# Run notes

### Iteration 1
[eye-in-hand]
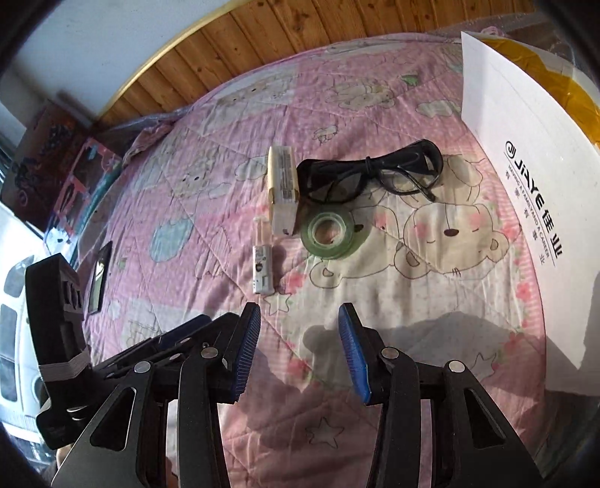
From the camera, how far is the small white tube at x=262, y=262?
~21.1 cm
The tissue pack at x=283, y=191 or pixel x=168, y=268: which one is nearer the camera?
the tissue pack at x=283, y=191
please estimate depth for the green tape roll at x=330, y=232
~20.5 cm

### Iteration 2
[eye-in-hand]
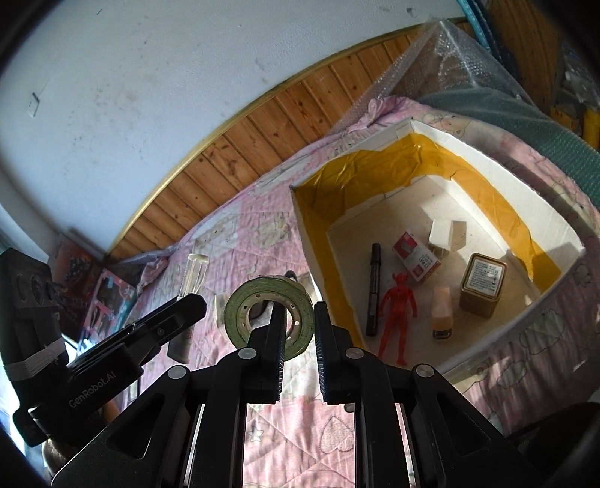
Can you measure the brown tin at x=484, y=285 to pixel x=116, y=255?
~126.0 cm

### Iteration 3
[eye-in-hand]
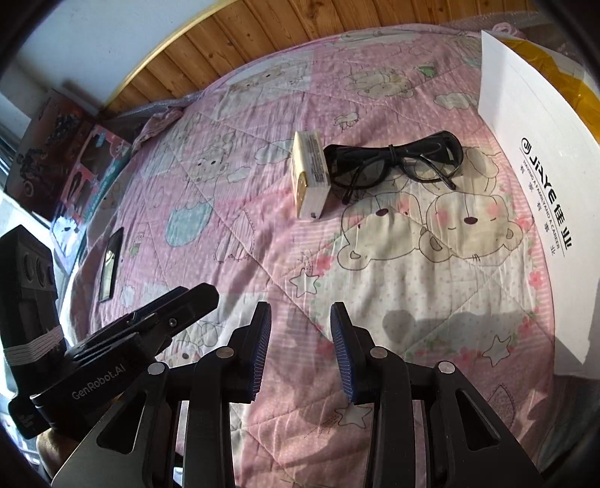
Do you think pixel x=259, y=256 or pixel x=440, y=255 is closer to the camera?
pixel x=440, y=255
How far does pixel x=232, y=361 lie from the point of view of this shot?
~7.2 cm

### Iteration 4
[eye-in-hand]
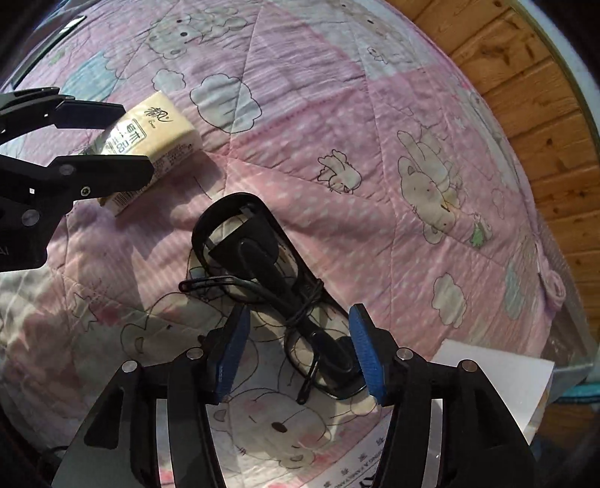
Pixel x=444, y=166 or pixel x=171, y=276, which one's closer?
pixel x=171, y=276
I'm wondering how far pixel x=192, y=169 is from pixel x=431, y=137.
~23.0 cm
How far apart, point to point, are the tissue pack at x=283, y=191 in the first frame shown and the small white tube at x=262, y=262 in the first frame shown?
~6.8 cm

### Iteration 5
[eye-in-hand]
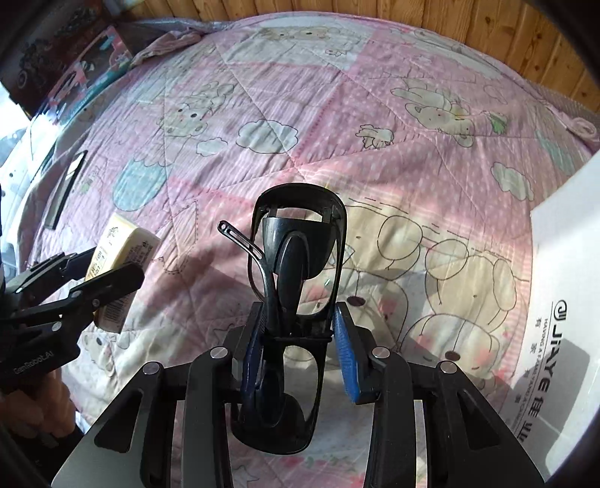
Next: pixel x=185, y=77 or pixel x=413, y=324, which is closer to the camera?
pixel x=413, y=324
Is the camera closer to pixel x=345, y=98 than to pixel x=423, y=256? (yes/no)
no
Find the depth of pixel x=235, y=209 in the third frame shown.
~28.1 cm
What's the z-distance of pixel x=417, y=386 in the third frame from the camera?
~6.1 cm
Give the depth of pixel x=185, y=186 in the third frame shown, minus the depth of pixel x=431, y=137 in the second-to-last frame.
16.2 cm
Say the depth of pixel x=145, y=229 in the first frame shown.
~36.0 cm
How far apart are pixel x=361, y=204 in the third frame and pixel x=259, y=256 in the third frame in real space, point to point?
~11.4 cm
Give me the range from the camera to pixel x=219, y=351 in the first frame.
~8.0 cm
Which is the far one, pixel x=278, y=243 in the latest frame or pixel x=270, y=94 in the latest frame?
pixel x=270, y=94 in the latest frame
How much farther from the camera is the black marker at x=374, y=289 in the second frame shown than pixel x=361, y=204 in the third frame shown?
7.2 cm
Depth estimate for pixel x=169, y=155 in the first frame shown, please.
~45.7 cm
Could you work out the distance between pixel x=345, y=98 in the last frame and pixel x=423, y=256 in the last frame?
~18.8 cm
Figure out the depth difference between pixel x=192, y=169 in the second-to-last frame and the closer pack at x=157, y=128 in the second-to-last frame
~2.7 cm
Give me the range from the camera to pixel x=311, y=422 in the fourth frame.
~13.8 cm
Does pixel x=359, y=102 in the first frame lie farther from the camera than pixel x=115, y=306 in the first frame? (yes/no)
no
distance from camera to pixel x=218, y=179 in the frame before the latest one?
~13.8 cm
